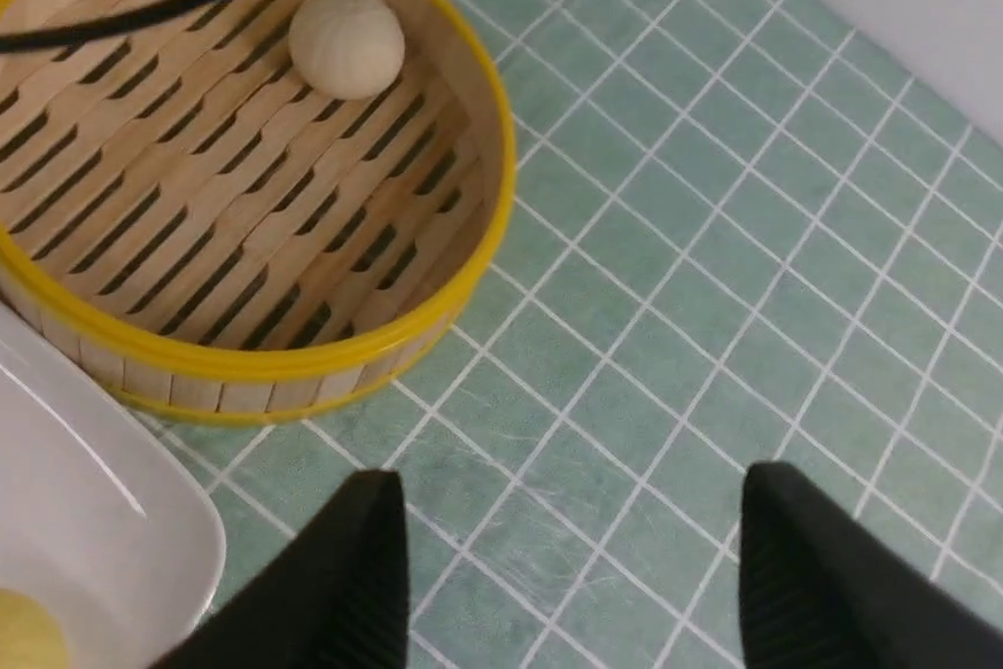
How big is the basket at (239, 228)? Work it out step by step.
Physical size ≈ 22.3 cm
Edges: (1, 293), (503, 91)
Size in pixels = √((503 − 1)² + (293 − 91)²) = 541 px
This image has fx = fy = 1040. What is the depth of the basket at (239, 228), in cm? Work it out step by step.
Distance = focal length × physical size / size in pixels = 1040 × 22.3 / 541 = 42.9 cm
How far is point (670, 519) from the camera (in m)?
0.483
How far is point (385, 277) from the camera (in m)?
0.461
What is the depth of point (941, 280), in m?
0.603
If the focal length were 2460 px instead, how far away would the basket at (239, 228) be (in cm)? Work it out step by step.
Distance = focal length × physical size / size in pixels = 2460 × 22.3 / 541 = 101.4 cm
